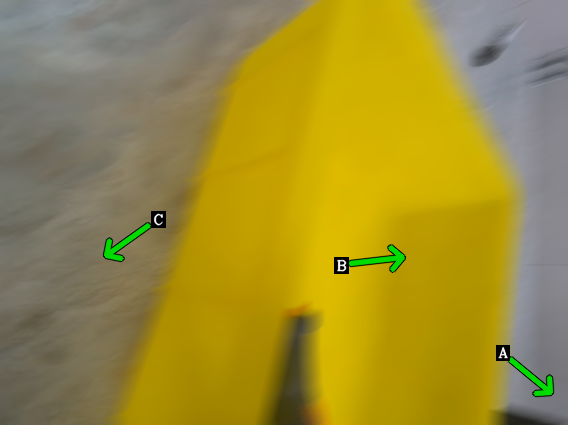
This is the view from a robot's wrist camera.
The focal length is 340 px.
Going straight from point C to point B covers 193 millimeters.
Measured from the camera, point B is 243 millimeters away.
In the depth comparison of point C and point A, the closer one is point C.
